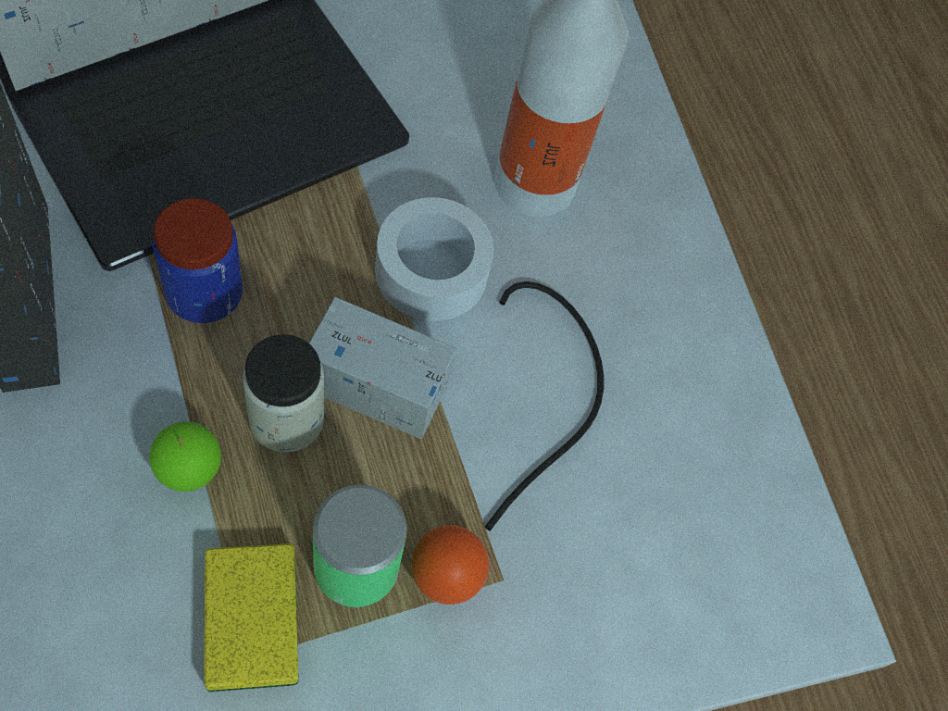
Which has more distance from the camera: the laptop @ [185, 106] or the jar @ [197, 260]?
the laptop
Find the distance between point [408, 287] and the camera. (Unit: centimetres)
around 105.3cm
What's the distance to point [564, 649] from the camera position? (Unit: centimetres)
around 96.7cm
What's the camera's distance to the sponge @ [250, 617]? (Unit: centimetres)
around 92.0cm
